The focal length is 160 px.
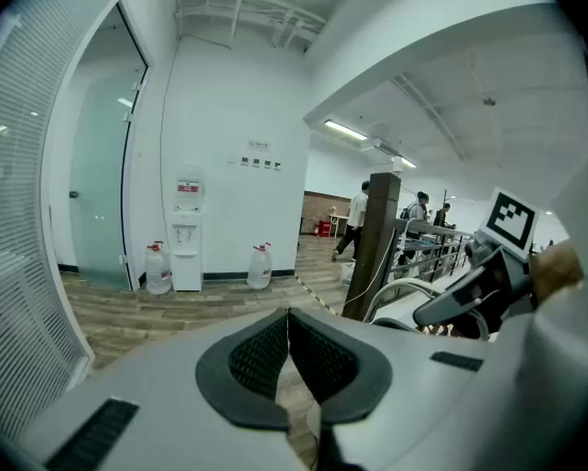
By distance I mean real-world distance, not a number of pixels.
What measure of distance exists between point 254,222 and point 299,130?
4.148ft

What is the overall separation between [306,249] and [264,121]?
2.58 metres

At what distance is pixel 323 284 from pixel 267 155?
69.24 inches

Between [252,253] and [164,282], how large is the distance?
100.7 cm

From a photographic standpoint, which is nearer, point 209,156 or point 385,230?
point 385,230

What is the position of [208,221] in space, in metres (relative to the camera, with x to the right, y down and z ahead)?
(-0.931, -0.153, 1.626)

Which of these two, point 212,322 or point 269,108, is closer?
point 212,322

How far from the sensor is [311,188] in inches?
171.63

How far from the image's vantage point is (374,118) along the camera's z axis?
307.5 centimetres

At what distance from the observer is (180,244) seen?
1319mm

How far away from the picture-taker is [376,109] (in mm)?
2748

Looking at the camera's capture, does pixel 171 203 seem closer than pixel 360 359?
No

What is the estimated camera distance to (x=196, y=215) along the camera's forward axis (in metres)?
1.33

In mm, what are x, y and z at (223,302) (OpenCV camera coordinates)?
(-671, 646, 1394)

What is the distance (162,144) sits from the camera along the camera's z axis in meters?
1.23

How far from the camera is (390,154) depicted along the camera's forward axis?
3769 millimetres

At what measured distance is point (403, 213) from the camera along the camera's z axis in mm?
2874

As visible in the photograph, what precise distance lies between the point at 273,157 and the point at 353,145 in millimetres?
3587

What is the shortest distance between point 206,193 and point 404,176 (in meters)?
6.33

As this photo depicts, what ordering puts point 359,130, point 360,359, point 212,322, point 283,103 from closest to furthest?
point 360,359, point 212,322, point 283,103, point 359,130

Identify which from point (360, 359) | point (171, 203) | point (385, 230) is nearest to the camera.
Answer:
point (360, 359)

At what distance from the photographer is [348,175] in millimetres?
4771

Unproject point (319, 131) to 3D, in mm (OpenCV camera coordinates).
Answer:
(681, -2706, 3763)
